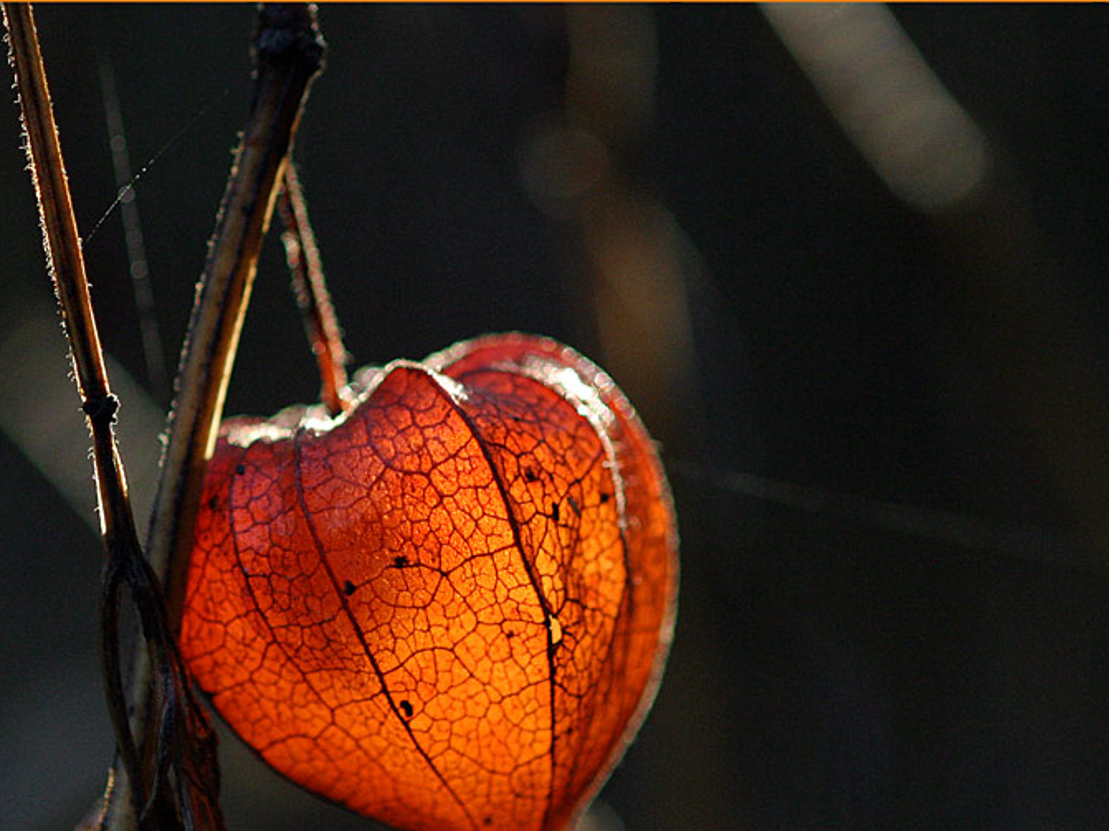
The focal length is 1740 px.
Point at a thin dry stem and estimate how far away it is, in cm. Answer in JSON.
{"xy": [313, 294], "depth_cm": 15.5}
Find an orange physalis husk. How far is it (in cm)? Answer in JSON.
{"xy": [440, 597], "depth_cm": 14.4}
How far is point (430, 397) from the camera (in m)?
0.151
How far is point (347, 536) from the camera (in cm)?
14.5
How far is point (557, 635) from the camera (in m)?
0.149
